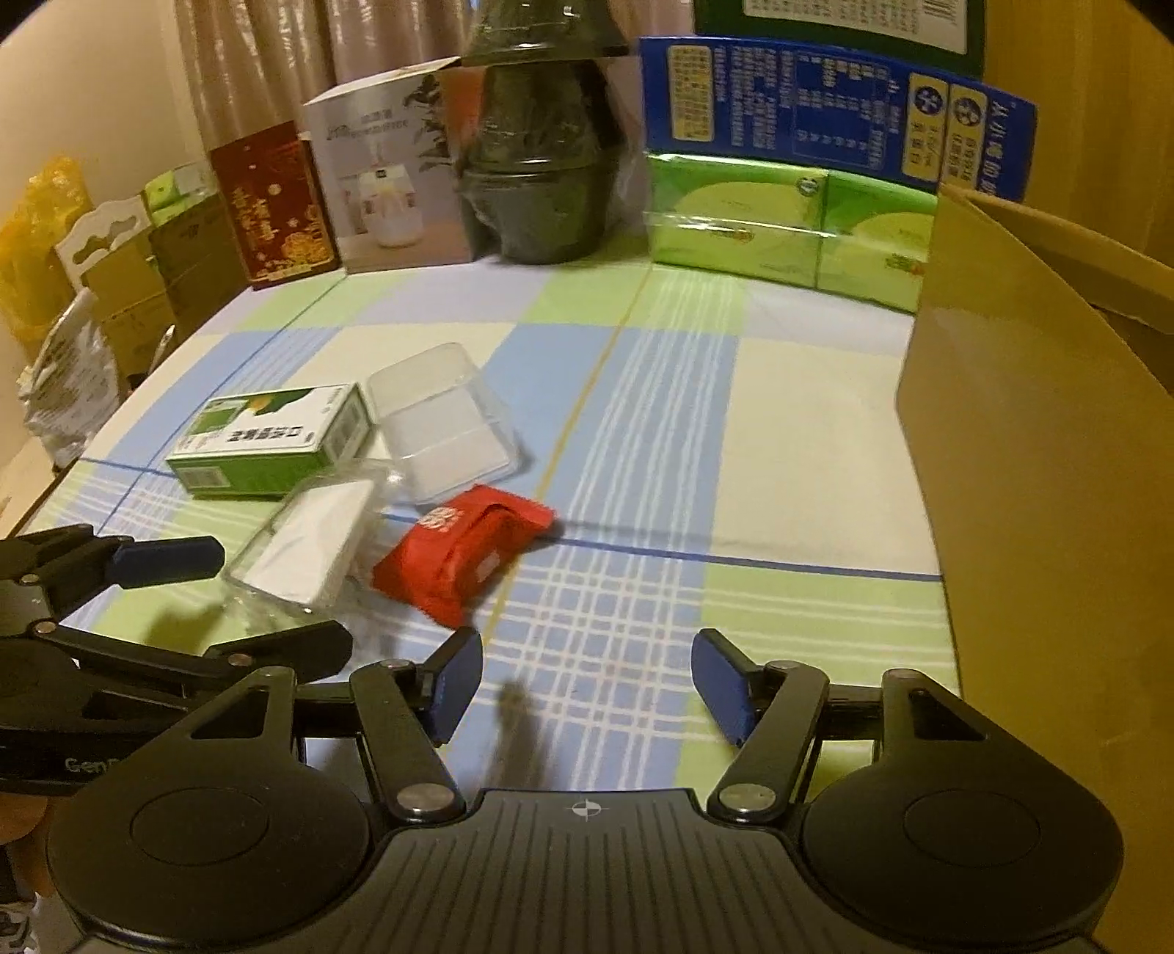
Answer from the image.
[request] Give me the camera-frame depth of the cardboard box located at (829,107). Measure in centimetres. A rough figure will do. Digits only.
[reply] 26
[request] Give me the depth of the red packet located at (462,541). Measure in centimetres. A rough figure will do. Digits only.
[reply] 20
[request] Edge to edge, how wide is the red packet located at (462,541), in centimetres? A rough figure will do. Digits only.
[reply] 4
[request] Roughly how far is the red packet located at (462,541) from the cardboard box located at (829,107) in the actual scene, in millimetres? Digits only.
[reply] 347
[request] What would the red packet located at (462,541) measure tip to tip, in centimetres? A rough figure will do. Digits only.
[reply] 6
